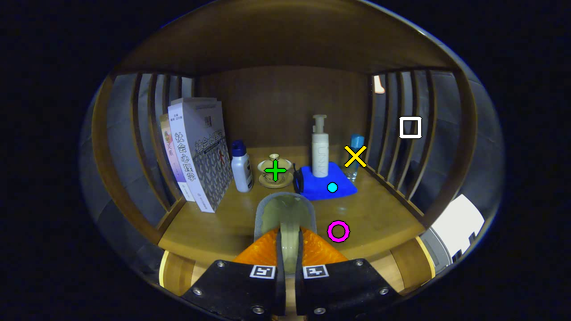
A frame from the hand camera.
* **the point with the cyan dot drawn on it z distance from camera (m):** 0.321
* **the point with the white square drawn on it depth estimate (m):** 0.228
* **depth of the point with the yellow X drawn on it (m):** 0.352
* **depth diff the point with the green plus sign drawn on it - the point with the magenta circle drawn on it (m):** 0.105
